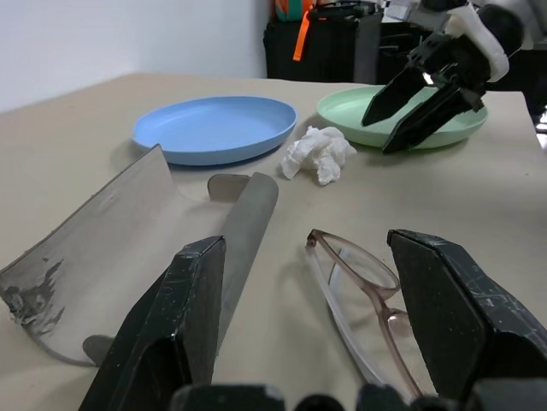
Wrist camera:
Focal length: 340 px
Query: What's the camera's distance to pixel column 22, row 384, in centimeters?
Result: 15.1 cm
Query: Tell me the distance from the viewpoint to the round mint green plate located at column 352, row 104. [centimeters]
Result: 46.4 cm
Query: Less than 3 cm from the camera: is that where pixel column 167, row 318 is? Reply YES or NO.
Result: NO
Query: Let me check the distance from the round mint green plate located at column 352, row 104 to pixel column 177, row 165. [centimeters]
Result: 26.3 cm
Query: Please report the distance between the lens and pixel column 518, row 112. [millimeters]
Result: 422 mm
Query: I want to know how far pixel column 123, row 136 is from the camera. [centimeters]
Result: 41.0 cm
